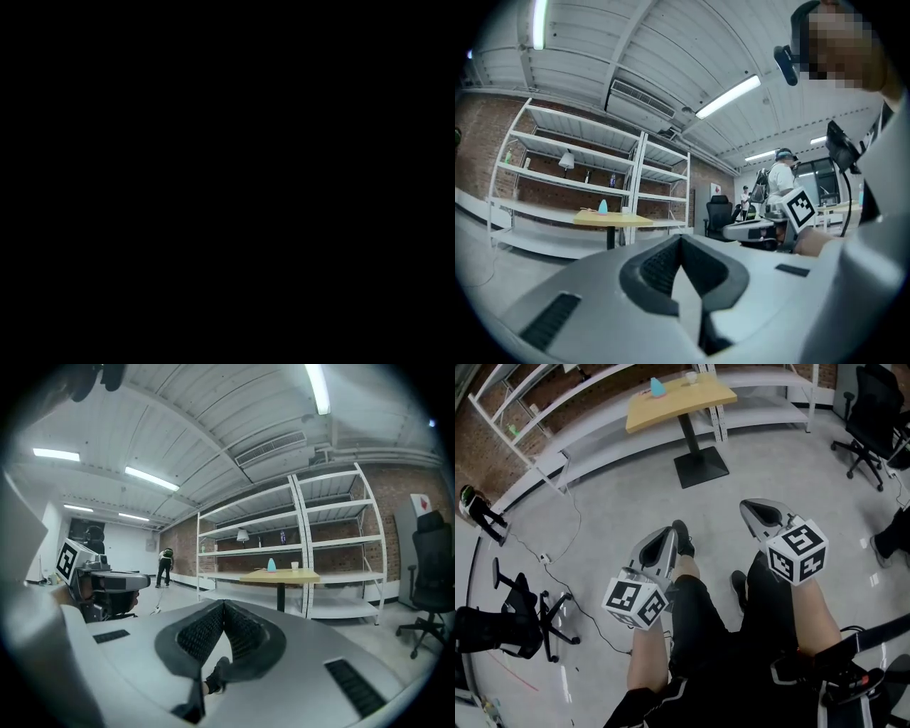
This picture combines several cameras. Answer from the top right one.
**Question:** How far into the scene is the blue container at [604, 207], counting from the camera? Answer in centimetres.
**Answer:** 83.3 cm.

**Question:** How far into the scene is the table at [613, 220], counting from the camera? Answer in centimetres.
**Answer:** 65.9 cm.

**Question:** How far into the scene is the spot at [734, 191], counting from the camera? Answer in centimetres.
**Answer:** 501.2 cm.

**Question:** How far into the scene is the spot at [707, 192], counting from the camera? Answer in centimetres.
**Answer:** 267.0 cm.

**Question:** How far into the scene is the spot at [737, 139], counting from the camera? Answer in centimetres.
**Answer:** 295.5 cm.

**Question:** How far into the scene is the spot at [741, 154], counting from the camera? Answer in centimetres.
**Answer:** 332.4 cm.

